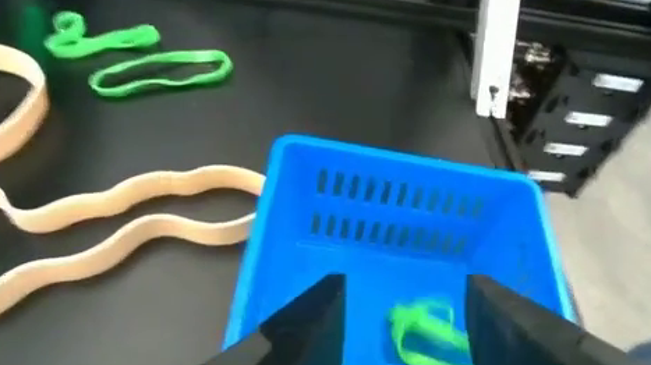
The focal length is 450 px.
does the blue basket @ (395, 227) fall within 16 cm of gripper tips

yes

